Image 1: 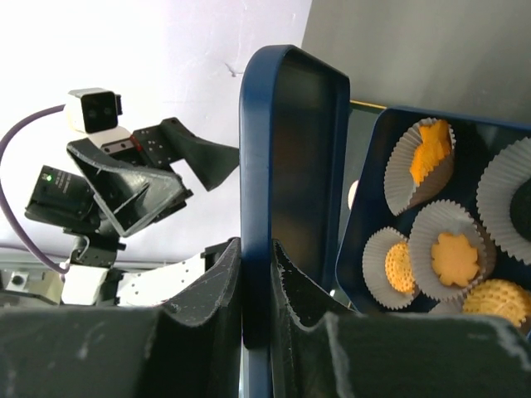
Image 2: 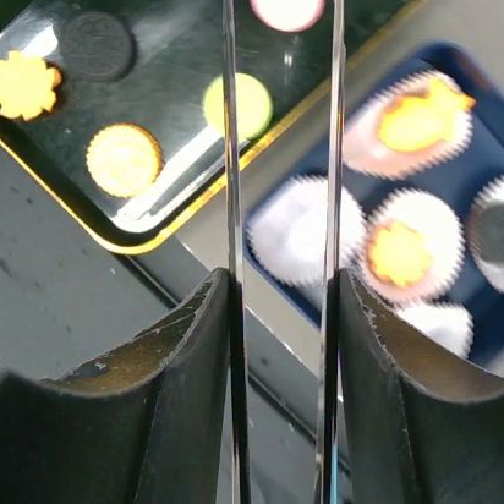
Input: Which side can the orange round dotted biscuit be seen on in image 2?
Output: left
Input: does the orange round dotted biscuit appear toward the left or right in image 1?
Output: right
